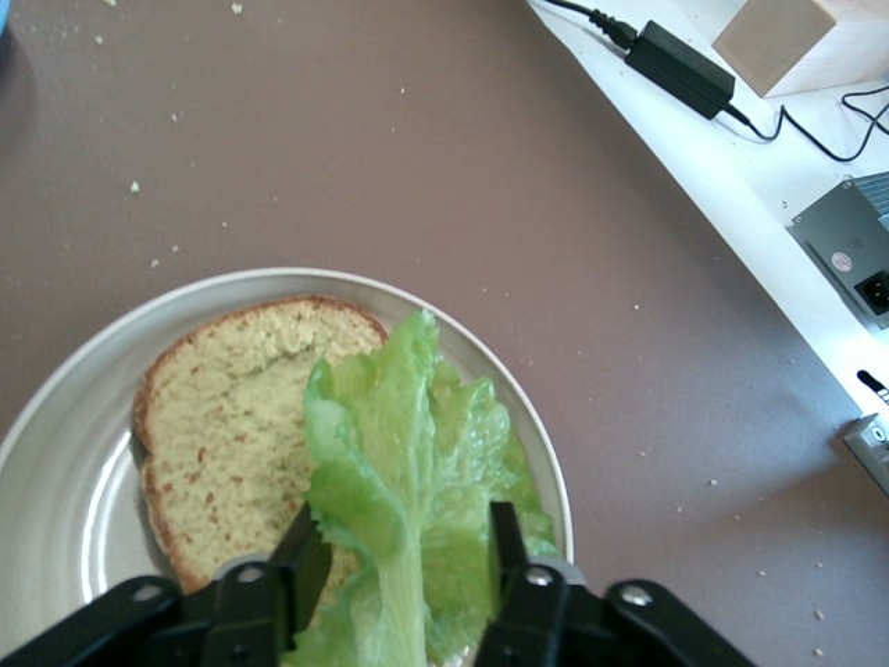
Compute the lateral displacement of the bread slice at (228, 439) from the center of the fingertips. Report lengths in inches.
left 3in

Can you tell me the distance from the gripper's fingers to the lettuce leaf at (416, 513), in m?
0.02m

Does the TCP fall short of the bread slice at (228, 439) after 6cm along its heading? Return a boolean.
false

